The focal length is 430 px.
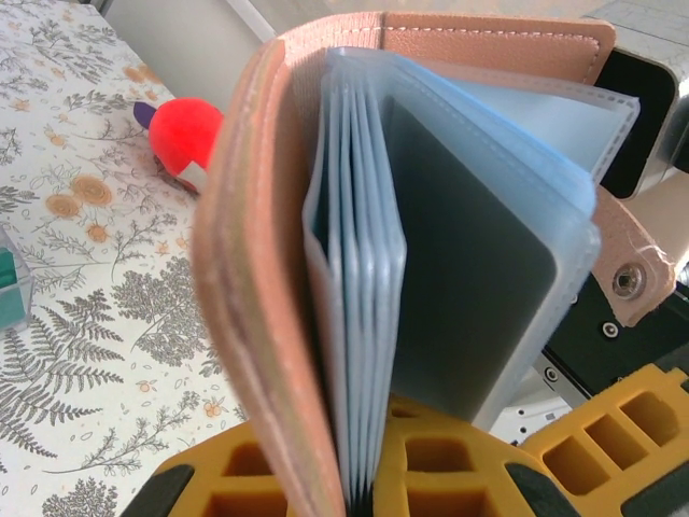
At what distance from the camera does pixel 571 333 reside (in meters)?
0.152

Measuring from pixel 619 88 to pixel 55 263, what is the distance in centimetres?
41.7

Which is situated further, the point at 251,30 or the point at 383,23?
the point at 251,30

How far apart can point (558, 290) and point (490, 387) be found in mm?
24

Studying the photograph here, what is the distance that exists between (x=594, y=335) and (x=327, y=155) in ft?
0.426

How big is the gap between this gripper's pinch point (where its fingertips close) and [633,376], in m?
0.070

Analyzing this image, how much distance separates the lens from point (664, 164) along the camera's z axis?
11.9 cm

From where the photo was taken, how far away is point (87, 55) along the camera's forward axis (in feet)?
1.838

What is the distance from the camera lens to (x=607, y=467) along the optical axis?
9.0 cm

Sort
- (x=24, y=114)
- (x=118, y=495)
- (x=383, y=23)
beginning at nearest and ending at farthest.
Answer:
1. (x=383, y=23)
2. (x=118, y=495)
3. (x=24, y=114)

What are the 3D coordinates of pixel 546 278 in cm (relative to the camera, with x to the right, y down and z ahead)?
(3.0, 0.3, 6.1)

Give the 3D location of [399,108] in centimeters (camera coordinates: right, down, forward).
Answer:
(1.0, -2.6, 7.2)

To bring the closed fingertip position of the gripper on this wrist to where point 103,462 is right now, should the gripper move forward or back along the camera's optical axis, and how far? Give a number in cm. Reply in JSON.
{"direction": "forward", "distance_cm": 21.7}

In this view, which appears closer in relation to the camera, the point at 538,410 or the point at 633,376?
the point at 633,376

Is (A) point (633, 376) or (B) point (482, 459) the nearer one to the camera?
(B) point (482, 459)

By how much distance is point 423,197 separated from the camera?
7.3cm

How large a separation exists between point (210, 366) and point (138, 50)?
1.987 feet

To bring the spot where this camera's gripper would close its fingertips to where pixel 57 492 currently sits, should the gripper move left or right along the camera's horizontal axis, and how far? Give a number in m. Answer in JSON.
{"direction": "left", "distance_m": 0.192}

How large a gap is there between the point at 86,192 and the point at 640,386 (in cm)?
48.5

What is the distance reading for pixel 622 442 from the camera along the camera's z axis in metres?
0.095

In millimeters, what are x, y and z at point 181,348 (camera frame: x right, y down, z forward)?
(-155, 88, 413)

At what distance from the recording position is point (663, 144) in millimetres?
114

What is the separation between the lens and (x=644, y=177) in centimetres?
12.1

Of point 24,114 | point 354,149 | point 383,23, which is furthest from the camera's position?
point 24,114

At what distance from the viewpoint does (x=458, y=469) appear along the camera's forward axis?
0.216ft

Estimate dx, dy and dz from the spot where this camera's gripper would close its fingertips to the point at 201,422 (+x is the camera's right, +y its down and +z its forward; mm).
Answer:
(-128, 115, 291)
